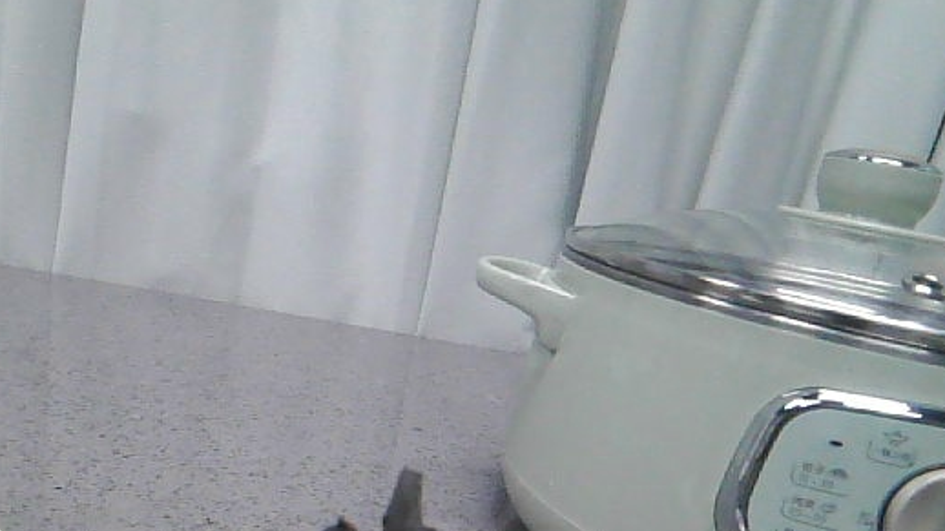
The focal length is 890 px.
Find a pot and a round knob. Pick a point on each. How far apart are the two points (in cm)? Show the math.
Pot: pixel (756, 482), depth ≈ 29.4 cm
Round knob: pixel (882, 187), depth ≈ 35.9 cm
Offset in the image plane ≈ 13.5 cm
Depth offset = 35.9 − 29.4 = 6.5 cm
Distance = √(offset in the image plane² + depth offset²) = √(13.5² + 6.5²) = 15.0 cm
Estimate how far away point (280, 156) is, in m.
0.752
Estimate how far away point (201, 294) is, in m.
0.791
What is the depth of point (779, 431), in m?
0.290
